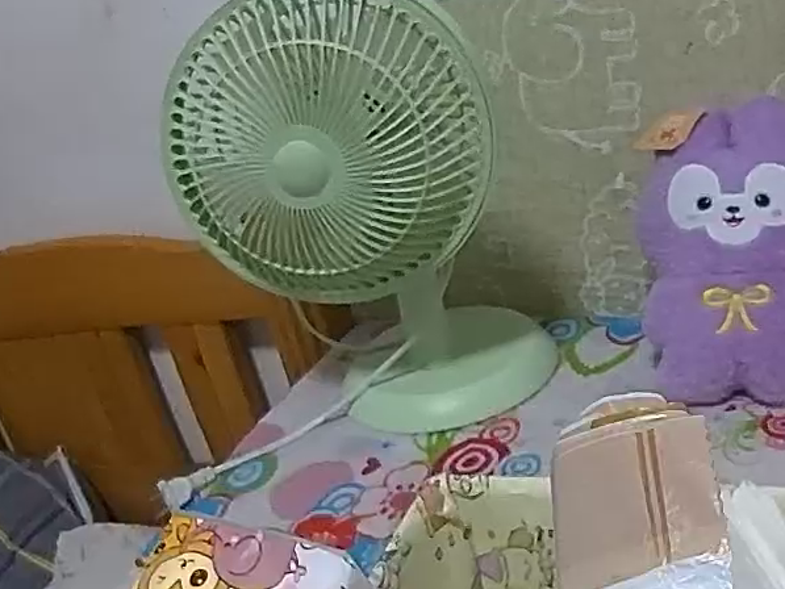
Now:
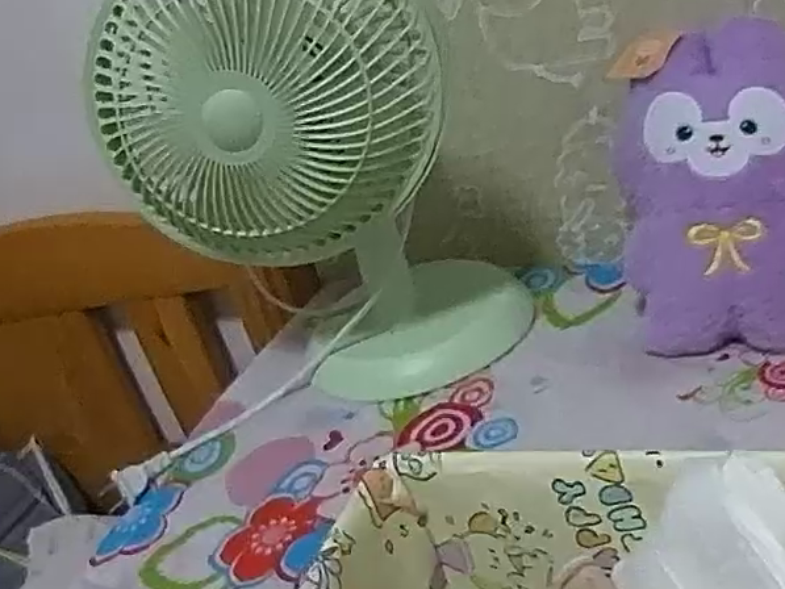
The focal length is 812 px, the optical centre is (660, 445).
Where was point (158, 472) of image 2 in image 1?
[202, 485]
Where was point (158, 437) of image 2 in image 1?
[185, 455]
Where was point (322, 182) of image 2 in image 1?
[379, 230]
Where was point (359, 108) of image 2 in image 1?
[417, 166]
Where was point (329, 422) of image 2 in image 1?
[367, 450]
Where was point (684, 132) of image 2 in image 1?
[703, 202]
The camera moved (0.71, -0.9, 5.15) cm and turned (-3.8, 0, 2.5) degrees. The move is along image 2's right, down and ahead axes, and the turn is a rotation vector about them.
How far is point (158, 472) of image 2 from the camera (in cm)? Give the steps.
Same point in image 1: (202, 485)
Lens distortion: too large to triangulate
Depth ≈ 47.0 cm
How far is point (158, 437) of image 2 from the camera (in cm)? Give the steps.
Same point in image 1: (185, 455)
Lens distortion: too large to triangulate
Depth ≈ 83.1 cm
